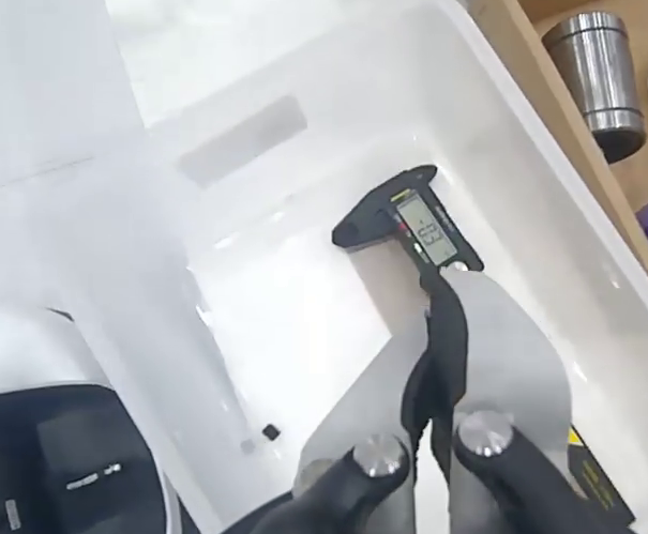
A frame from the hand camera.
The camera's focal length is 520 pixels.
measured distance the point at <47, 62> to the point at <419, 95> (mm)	1161
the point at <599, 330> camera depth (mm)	261
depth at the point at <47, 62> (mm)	1222
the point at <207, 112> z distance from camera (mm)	226
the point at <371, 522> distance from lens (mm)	81
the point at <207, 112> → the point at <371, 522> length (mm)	186
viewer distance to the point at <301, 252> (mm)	302
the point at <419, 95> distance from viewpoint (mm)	300
